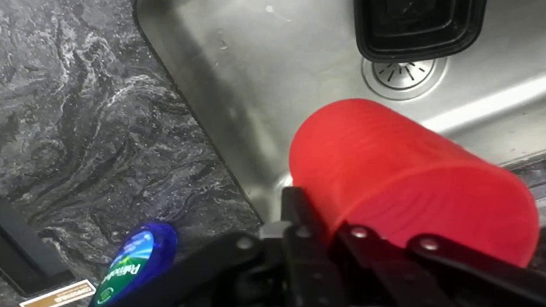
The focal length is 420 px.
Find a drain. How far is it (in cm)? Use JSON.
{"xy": [401, 80], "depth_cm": 63.3}
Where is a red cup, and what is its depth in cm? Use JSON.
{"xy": [388, 178], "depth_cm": 14.0}
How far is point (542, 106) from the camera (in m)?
0.600
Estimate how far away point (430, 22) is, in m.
0.581
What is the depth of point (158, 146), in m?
0.599
